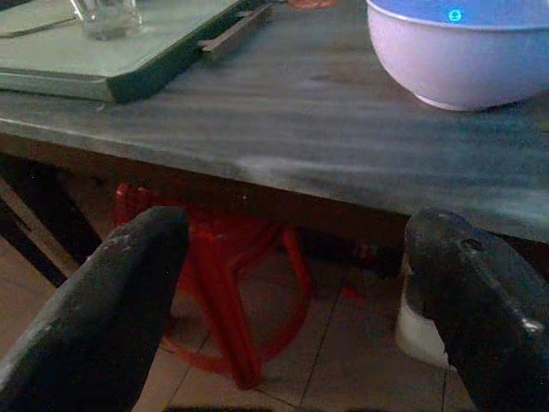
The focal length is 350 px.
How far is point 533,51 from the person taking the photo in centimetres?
16.6

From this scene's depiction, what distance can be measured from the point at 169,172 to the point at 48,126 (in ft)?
0.375

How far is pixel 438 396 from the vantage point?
73.6 centimetres

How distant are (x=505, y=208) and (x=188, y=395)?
32.02 inches

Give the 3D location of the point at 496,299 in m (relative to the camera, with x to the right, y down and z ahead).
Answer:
(0.040, 0.017, 0.064)

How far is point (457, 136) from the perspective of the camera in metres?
0.209

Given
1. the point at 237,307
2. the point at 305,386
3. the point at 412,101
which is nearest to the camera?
the point at 412,101

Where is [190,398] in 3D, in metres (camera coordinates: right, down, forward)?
(-0.197, 0.435, 0.781)

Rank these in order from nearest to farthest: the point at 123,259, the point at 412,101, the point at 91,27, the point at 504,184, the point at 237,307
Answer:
1. the point at 123,259
2. the point at 504,184
3. the point at 412,101
4. the point at 91,27
5. the point at 237,307

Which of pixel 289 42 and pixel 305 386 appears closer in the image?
pixel 289 42

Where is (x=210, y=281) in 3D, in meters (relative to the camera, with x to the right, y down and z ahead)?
(-0.104, 0.119, 0.544)

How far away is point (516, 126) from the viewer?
209 millimetres

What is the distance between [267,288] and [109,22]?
0.701 metres

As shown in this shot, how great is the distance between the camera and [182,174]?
0.245 metres

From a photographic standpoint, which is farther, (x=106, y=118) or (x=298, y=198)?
(x=106, y=118)

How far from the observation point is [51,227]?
560 millimetres

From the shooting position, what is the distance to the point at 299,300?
82.7cm

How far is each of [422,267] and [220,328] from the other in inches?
23.34

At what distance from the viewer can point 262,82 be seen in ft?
0.941

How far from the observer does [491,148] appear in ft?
0.652

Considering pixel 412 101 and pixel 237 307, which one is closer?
pixel 412 101

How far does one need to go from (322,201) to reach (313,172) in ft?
0.061

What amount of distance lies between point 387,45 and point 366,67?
0.272ft
